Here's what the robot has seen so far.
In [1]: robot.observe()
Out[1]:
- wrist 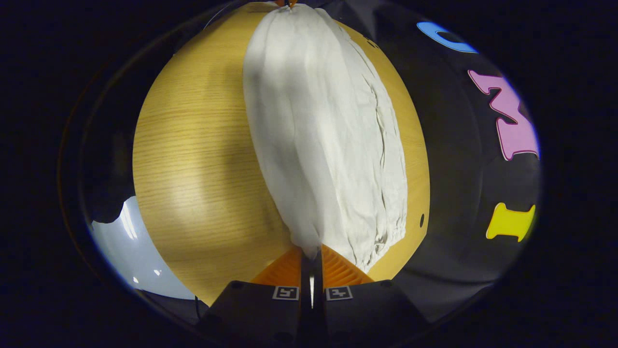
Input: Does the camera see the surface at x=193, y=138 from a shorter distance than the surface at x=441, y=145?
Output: Yes
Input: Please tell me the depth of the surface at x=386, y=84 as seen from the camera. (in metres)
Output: Estimated at 0.349 meters.
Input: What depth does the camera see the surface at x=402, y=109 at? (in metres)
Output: Roughly 0.392 meters from the viewpoint.
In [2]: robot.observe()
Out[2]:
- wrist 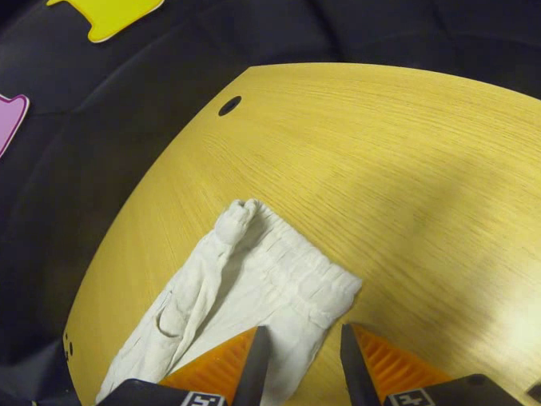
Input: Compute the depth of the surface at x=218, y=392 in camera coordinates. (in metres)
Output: Approximately 0.068 meters.
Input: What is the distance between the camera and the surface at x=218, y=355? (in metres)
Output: Its depth is about 0.100 meters.
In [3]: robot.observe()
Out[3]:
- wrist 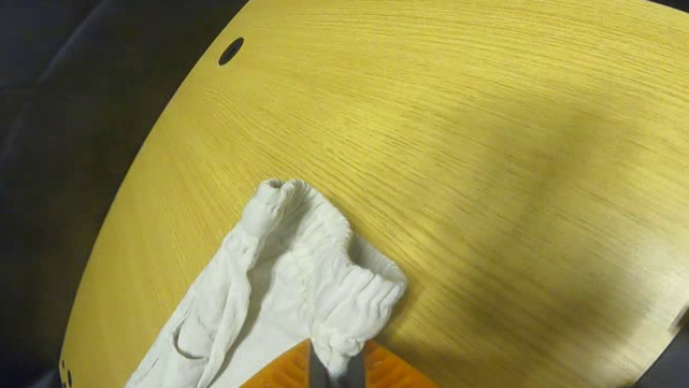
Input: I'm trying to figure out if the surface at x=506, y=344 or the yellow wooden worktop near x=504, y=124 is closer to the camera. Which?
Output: The surface at x=506, y=344.
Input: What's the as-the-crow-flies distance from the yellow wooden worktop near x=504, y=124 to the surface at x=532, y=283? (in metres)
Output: The distance is about 0.084 meters.
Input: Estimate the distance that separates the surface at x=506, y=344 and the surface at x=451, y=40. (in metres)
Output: It's about 0.192 meters.
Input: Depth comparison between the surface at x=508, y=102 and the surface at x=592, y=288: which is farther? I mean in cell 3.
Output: The more distant is the surface at x=508, y=102.
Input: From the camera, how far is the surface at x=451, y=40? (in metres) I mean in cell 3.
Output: I'd say 0.190 meters.
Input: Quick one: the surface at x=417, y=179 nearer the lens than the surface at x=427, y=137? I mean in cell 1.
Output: Yes
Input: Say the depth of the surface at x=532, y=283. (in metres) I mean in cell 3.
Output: 0.117 meters or so.
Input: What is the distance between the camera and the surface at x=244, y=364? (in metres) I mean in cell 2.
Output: Looks like 0.092 meters.
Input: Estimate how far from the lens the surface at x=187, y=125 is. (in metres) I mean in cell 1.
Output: Maybe 0.092 meters.
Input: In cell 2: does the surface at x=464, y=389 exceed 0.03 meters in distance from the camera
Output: Yes
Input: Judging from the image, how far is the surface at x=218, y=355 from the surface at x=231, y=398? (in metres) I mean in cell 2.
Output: Roughly 0.037 meters in a straight line.
